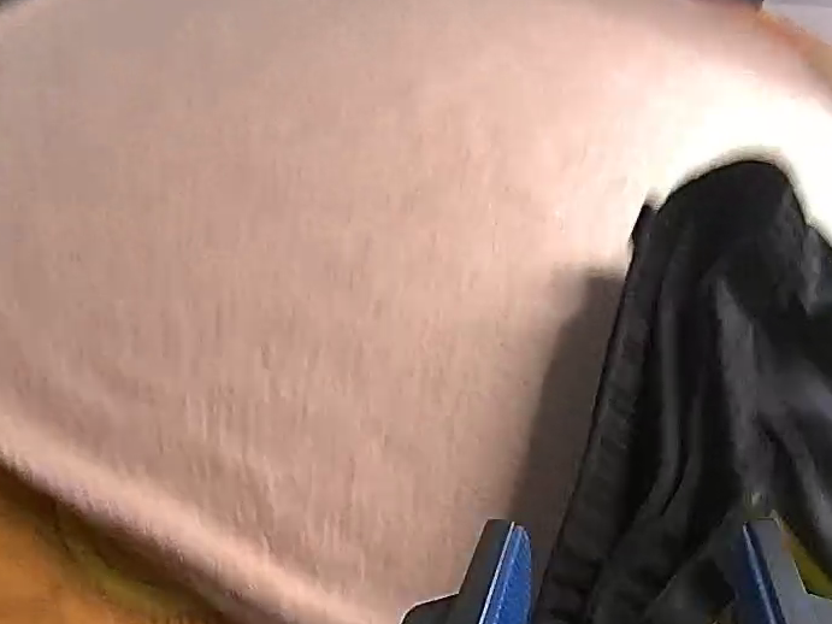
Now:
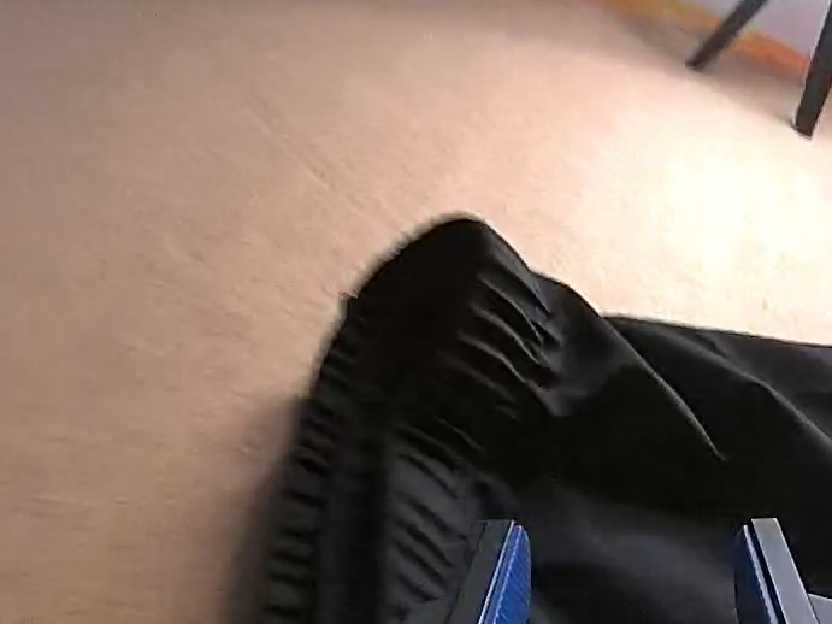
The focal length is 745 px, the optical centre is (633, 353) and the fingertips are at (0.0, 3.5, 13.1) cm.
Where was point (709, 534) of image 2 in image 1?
out of view
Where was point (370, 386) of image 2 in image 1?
[682, 251]
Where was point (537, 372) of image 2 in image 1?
[800, 277]
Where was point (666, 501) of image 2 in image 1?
out of view
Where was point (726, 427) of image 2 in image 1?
out of view
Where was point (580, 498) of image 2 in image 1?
[818, 373]
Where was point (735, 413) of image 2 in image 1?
out of view
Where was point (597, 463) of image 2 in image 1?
[828, 356]
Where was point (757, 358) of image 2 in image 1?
out of view
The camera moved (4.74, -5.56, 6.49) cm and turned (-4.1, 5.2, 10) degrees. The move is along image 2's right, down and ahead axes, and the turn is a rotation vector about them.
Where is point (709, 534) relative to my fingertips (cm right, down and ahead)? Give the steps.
Same point in image 1: out of view, so can't triangulate
Estimated depth ≈ 19.5 cm
Right of the camera = (x − centre x) × depth ÷ focal length = (709 − 633) × 19.5 ÷ 745 = 2.0 cm
Down from the camera = (y − centre y) × depth ÷ focal length = (534 − 353) × 19.5 ÷ 745 = 4.7 cm
Offset = (right, down, depth) − fingertips = (2.0, 4.7, 19.5) − (0.0, 3.5, 13.1) = (2.0, 1.2, 6.4) cm
Would closing now pinch that exact spot? no
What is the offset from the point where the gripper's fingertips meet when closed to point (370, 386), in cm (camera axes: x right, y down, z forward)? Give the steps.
Same point in image 1: (682, 251)
Lens distortion: small
Corrected for the turn = (682, 251) rotated by (4.1, -5.2, -10) degrees = (591, 195)
Parallax in x = 591 − 370 = 221 px
Pixels from centre = 591 − 633 = -42 px
Depth = (focal length × move right − pixels from centre × move ahead) ÷ parallax = (745 × 4.74 − (-42) × 6.49) ÷ 221 = (3531.3 − (-272.58)) ÷ 221 = 3803.88 ÷ 221 = 17.2 cm
Right of the camera ≈ -6.4 cm
Down from the camera ≈ 0.8 cm
Offset = (right, down, depth) − fingertips = (-6.4, 0.8, 17.2) − (0.0, 3.5, 13.1) = (-6.4, -2.7, 4.1) cm
Would closing now pinch that exact spot? no
